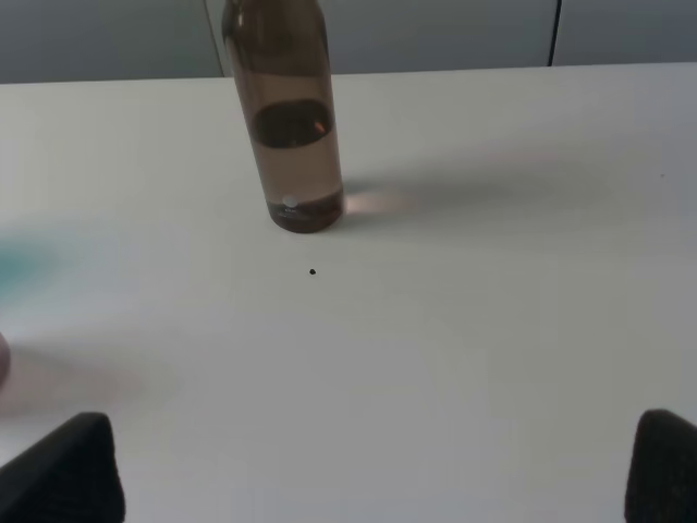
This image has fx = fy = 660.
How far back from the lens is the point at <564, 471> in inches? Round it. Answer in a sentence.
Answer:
The depth of the point at <564, 471> is 15 inches.
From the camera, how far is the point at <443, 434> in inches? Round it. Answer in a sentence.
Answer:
From where the picture was taken, the point at <443, 434> is about 16 inches away.
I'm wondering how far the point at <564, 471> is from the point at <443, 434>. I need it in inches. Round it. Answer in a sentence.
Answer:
The vector from the point at <443, 434> to the point at <564, 471> has a length of 3 inches.
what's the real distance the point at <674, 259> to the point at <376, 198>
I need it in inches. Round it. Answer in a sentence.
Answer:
The point at <674, 259> and the point at <376, 198> are 9 inches apart.
